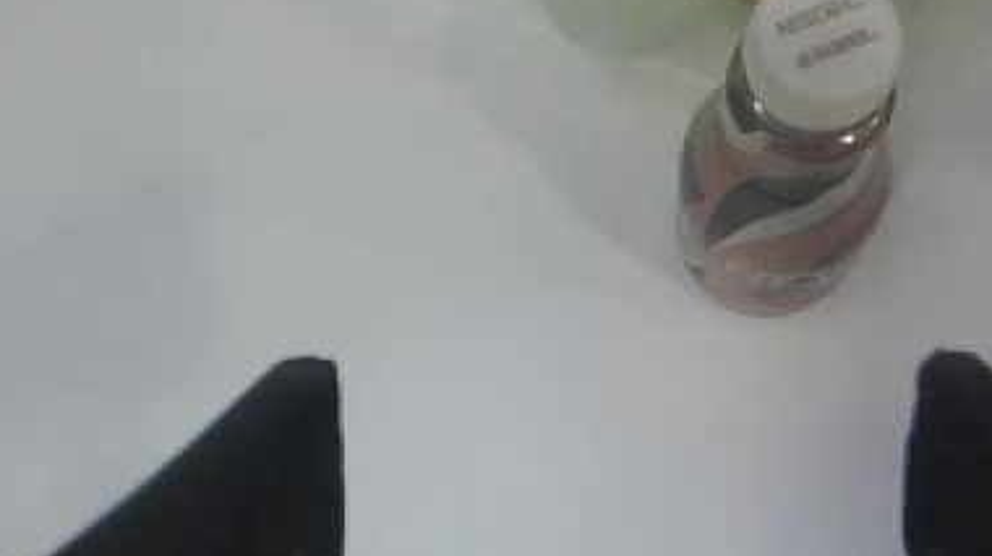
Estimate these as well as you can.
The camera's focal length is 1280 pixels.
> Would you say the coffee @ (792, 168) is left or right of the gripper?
Looks like right.
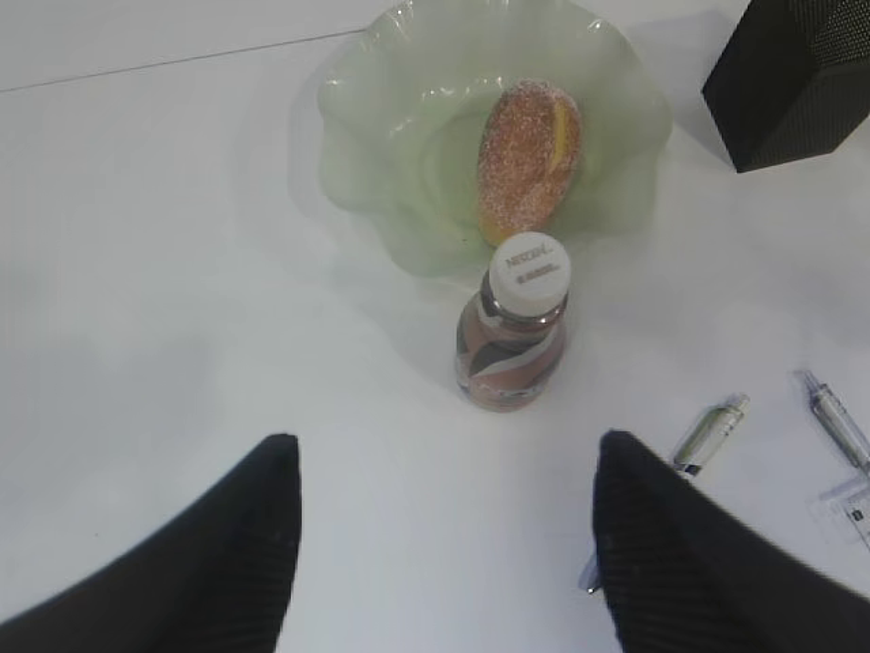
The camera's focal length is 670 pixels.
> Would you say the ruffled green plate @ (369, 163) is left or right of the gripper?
Looks like left.
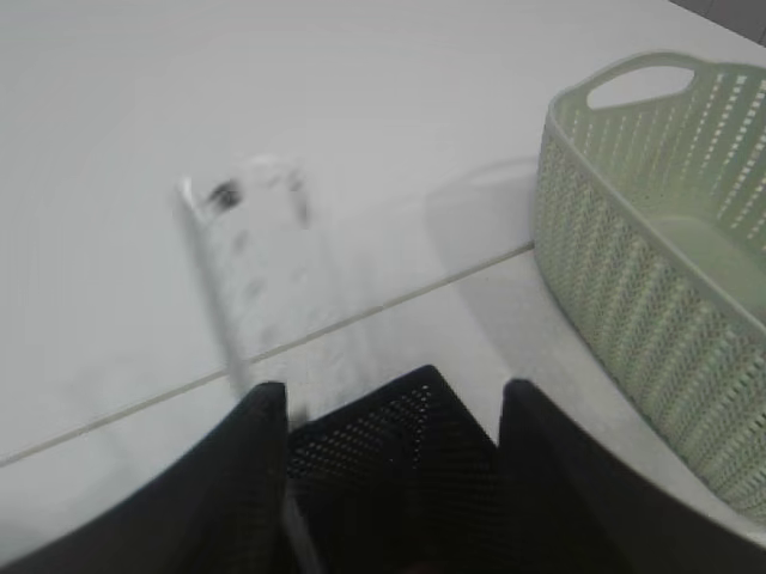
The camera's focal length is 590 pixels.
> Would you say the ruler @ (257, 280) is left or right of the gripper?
Looks like left.
